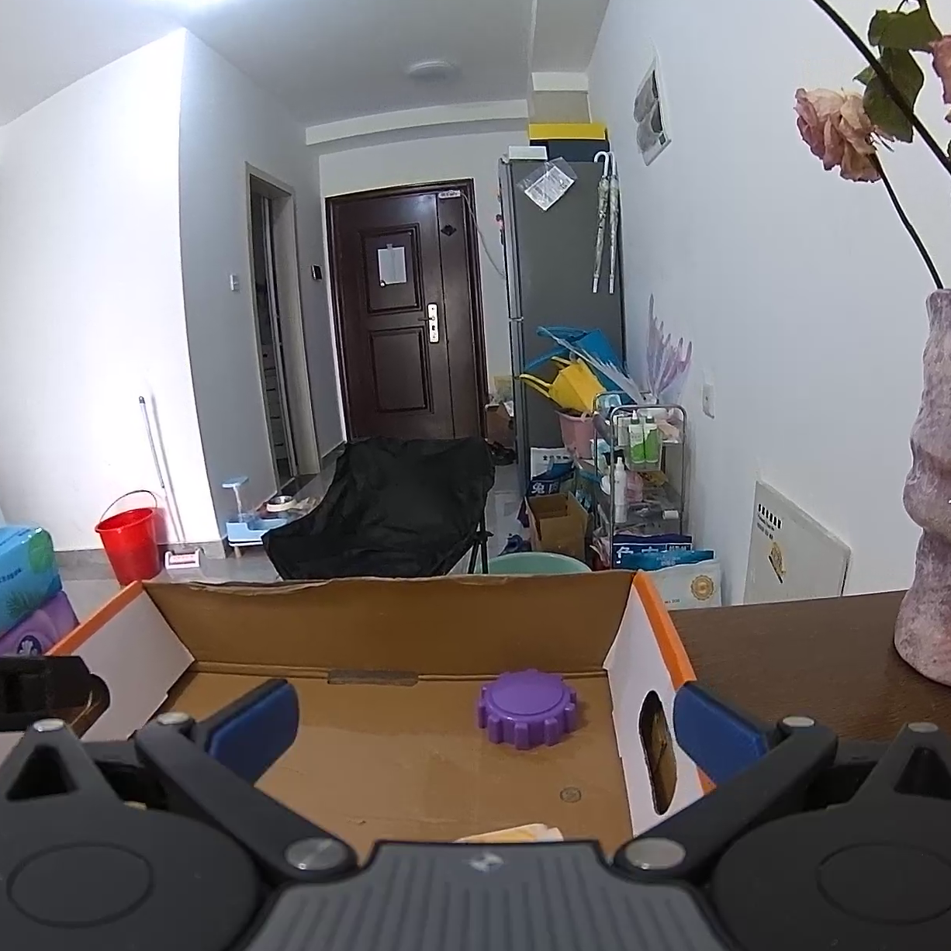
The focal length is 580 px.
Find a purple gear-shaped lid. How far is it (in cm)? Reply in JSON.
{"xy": [523, 707], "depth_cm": 29.0}
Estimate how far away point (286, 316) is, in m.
3.523
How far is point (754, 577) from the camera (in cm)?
125.8
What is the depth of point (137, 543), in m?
2.355
